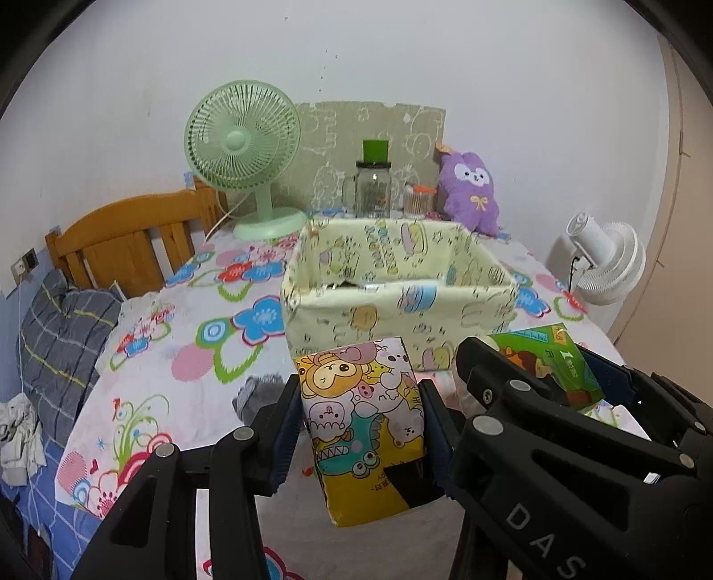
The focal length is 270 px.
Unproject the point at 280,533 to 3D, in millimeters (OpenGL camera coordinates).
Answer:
(-54, -153, -138)

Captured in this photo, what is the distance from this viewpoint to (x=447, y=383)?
0.807ft

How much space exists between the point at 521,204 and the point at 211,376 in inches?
33.11

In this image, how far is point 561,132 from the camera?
0.506 metres

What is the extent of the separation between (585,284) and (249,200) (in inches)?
38.76

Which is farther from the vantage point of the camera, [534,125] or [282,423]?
[534,125]

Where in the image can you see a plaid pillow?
[58,338]

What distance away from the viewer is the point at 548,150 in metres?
0.548

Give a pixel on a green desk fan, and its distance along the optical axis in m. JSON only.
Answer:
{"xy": [243, 147], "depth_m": 0.367}

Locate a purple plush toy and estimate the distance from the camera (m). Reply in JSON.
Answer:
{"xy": [472, 191], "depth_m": 0.528}

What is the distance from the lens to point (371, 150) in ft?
1.549

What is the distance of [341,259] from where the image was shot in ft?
1.095

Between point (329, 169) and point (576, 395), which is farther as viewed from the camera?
point (329, 169)

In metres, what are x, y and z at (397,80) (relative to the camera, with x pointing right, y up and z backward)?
(0.090, 0.540, -0.469)

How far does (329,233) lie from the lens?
1.029 feet

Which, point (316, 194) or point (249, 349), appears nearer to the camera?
point (249, 349)

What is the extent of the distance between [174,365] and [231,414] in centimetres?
10.6

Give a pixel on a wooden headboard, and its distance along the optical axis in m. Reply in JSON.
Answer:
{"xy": [129, 241], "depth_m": 0.622}

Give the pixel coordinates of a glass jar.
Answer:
(373, 190)

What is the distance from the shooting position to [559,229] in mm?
701

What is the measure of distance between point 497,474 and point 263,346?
0.896 feet

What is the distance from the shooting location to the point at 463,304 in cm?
20.3
